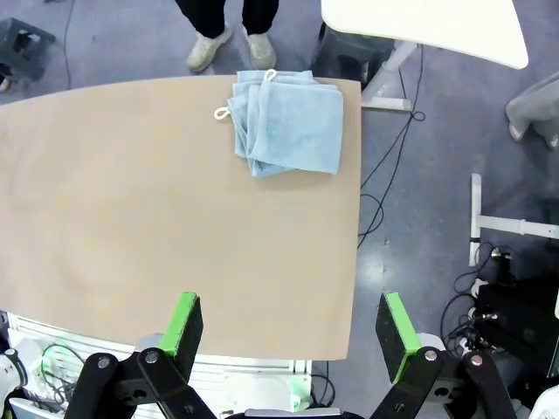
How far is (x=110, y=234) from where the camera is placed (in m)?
0.628

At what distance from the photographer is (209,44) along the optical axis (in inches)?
53.07

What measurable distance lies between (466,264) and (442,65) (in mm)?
1122

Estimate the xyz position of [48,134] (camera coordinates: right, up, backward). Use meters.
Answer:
(-0.576, 0.203, -0.616)

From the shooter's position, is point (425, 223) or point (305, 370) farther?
point (425, 223)

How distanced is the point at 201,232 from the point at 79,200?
0.307 m

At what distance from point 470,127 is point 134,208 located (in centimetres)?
168.0

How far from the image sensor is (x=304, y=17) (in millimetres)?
1461

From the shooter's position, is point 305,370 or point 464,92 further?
point 464,92

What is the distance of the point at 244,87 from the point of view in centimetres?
60.4

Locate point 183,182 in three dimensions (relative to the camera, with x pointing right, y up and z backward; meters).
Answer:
(-0.198, 0.071, -0.623)

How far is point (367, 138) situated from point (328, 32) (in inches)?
23.08

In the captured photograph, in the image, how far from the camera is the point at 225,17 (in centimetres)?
145.9

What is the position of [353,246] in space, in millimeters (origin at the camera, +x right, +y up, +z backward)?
(146, -61, -629)

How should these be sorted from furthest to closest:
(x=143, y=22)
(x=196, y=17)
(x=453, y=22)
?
(x=143, y=22), (x=196, y=17), (x=453, y=22)

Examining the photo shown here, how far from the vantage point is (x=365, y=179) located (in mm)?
1505

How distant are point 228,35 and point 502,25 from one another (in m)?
1.251

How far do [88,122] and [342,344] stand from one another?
0.760m

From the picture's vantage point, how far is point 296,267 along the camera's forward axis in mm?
631

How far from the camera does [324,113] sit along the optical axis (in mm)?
588

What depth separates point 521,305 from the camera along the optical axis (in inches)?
42.02

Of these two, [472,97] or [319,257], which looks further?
[472,97]

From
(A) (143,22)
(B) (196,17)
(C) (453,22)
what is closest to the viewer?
(C) (453,22)
